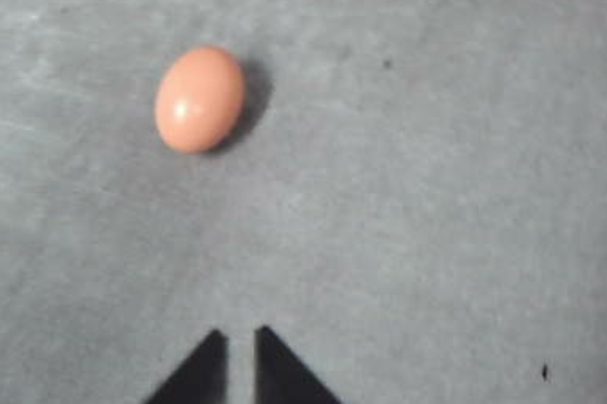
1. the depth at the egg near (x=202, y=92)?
Approx. 353mm.
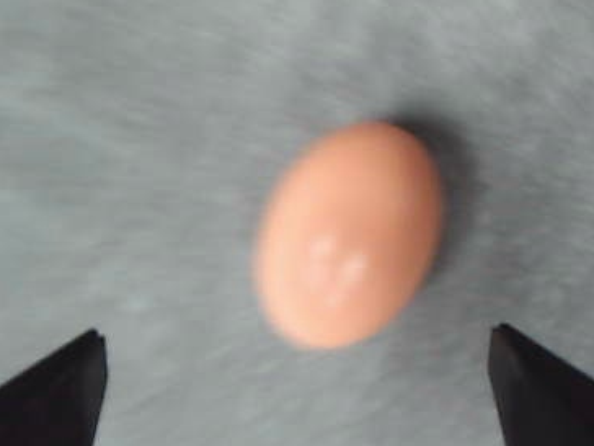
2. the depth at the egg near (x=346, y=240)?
Approx. 173mm.
